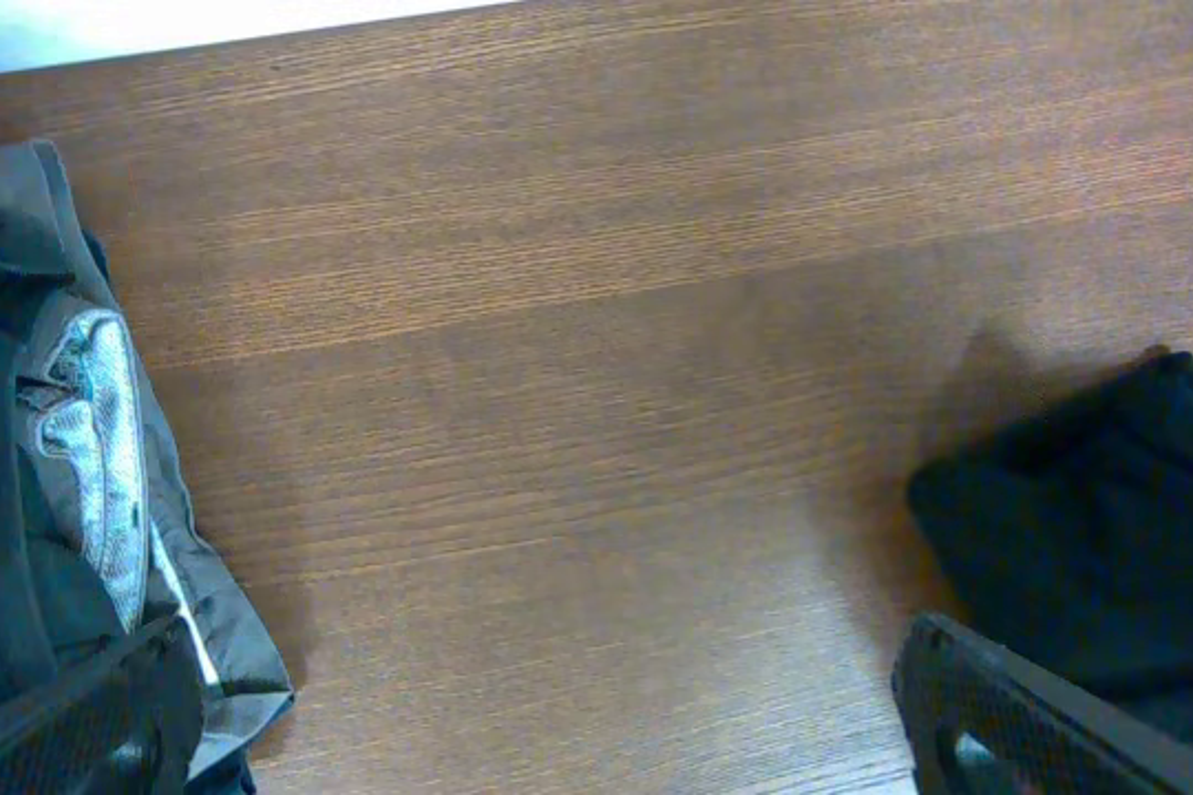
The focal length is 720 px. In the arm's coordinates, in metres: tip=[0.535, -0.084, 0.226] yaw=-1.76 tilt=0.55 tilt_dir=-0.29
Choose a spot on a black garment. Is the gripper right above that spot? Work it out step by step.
Black garment: pixel (1090, 517)
Where the gripper would land: (518, 521)
Error right in the image ~ 0.259 m
Error up in the image ~ 0.005 m
Image right, in the arm's axes = (cos(yaw), sin(yaw)) = (cos(-1.76), sin(-1.76)) = (-0.188, -0.982)
Image up, in the arm's axes = (-sin(yaw), cos(yaw)) = (0.982, -0.188)
Move = error right * image right + error up * image up = 0.259 * (-0.188, -0.982) + 0.005 * (0.982, -0.188) = (-0.044, -0.255) m
New position = tip + move = (0.535, -0.084) + (-0.044, -0.255) = (0.491, -0.339) m
Length of the move = sqrt((-0.044)**2 + (-0.255)**2) = 0.259 m
Lined up (within 0.02 m)? 0.259 >= 0.02, so no
